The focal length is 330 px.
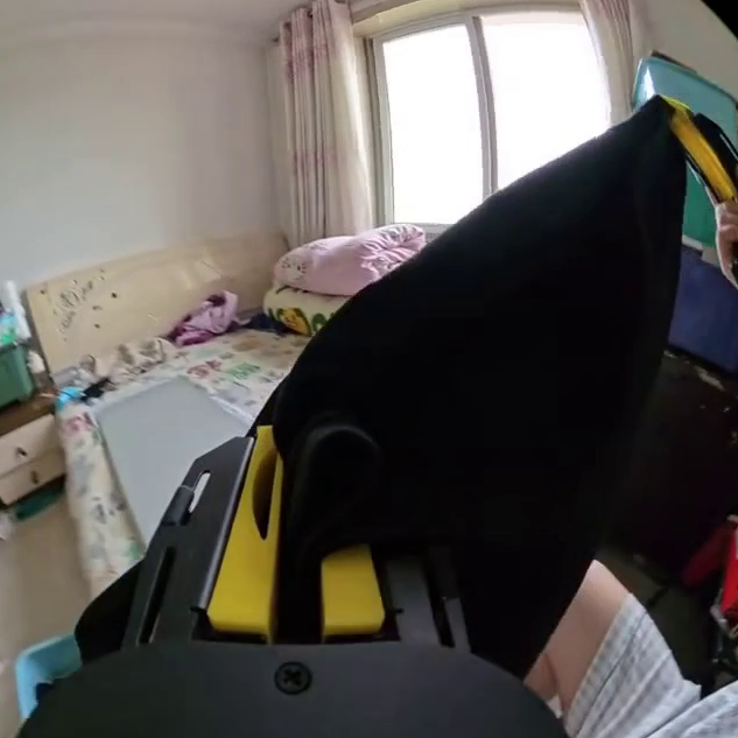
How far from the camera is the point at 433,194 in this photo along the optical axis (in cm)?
193.3

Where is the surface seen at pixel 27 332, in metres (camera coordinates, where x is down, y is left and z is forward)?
(-0.289, 1.773, 1.112)

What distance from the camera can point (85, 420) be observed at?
3.195 feet

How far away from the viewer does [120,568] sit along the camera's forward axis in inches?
17.75

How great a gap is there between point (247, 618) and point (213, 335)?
201.5 centimetres

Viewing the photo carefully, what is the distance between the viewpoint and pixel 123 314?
5.200ft

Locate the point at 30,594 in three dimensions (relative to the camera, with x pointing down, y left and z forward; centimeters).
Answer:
(83.2, 127.1, 58.1)

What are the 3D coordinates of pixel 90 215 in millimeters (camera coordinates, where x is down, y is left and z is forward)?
(-994, 1540, 1353)

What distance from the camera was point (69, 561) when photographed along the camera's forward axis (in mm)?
773

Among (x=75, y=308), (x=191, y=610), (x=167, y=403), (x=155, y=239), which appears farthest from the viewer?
(x=155, y=239)

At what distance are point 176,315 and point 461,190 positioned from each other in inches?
75.28

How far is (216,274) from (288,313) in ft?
2.54

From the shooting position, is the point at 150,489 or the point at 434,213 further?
the point at 434,213

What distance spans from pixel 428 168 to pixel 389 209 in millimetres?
374

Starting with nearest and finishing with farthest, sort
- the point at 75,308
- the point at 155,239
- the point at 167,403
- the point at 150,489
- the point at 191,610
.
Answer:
the point at 191,610
the point at 150,489
the point at 167,403
the point at 75,308
the point at 155,239

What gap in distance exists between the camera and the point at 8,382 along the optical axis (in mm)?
954

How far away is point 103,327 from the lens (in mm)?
1494

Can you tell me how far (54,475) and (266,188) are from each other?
241.7 cm

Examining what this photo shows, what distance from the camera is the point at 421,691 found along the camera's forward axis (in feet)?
0.12

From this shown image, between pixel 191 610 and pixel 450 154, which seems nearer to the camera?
pixel 191 610

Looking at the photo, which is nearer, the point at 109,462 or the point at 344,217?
the point at 109,462

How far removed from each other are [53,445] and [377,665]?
70.65 inches

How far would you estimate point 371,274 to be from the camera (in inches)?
53.30
